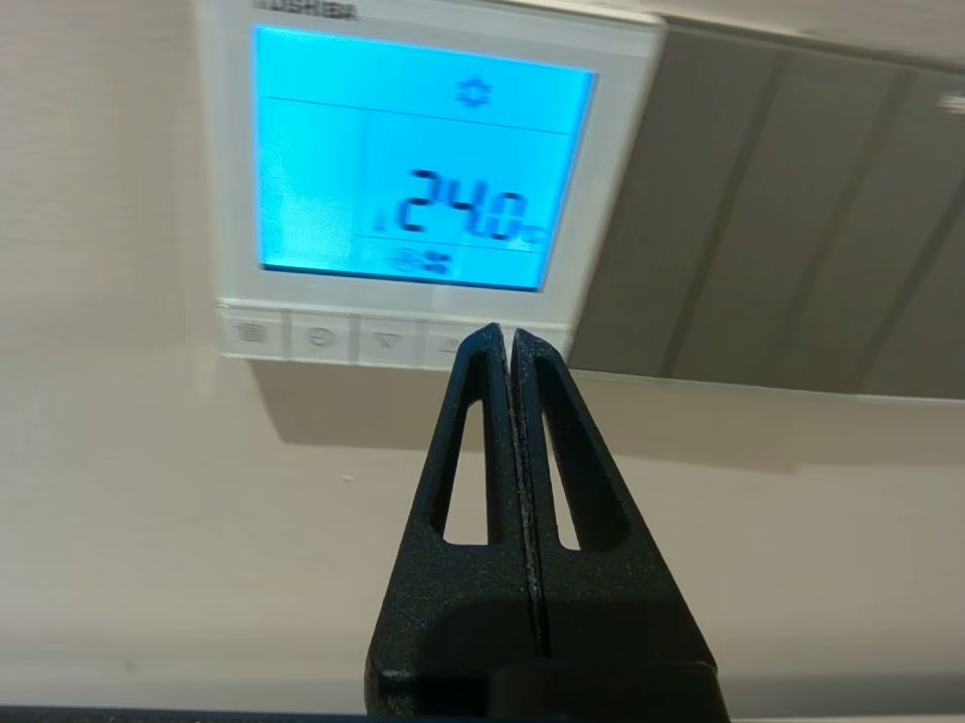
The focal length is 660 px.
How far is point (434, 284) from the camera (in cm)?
15.1
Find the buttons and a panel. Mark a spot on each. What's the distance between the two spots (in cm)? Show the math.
Buttons: pixel (387, 343), depth ≈ 15.9 cm
Panel: pixel (424, 160), depth ≈ 13.4 cm
Offset in the image plane ≈ 3.8 cm
Depth offset = 15.9 − 13.4 = 2.5 cm
Straight-line distance = √(offset in the image plane² + depth offset²) = √(3.8² + 2.5²) = 4.5 cm
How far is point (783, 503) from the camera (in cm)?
23.4
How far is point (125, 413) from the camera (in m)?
0.183
